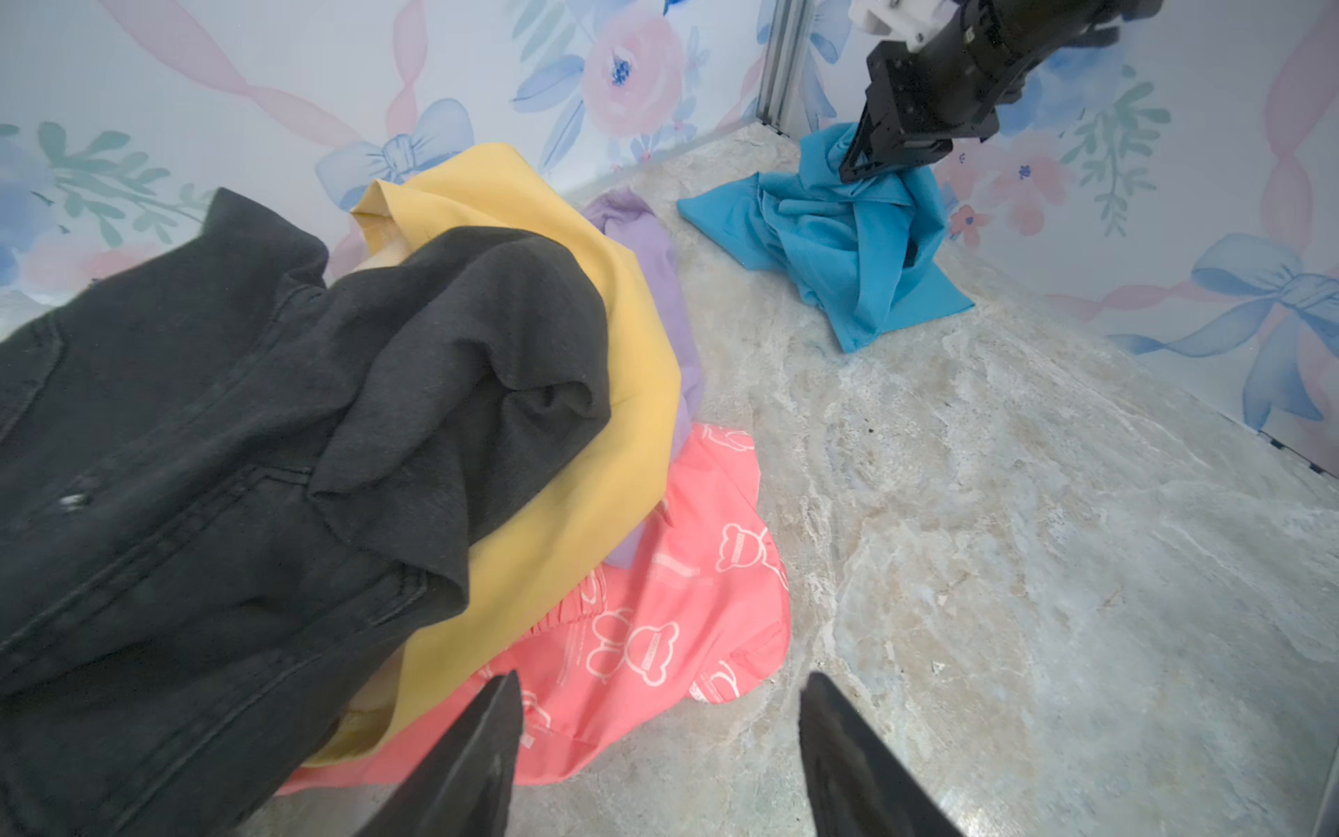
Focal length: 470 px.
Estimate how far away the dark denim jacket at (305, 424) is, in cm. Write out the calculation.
True span ≈ 22.8 cm
Opposite edges: (305, 232), (305, 758)
Span in pixels = 758 - 232 = 526 px
Distance from the camera = focal length · true span / span in pixels = 470 · 22.8 / 526 = 20.4 cm
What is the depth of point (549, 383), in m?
0.232
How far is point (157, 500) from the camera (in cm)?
16.7
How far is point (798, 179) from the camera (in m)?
0.489
